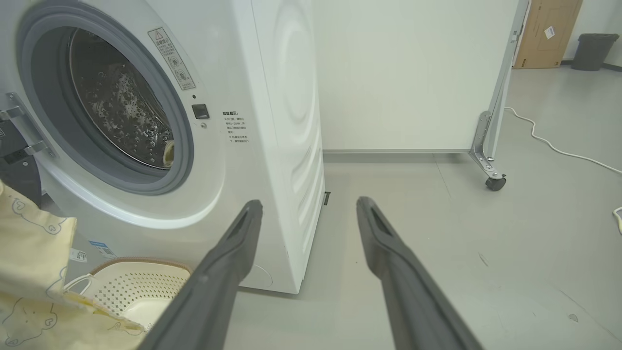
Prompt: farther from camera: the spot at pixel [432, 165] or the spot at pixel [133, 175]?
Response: The spot at pixel [432, 165] is further.

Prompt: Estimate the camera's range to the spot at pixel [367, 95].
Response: Estimated at 33.8 inches.

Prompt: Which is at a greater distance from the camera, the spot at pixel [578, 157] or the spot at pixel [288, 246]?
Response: The spot at pixel [578, 157].

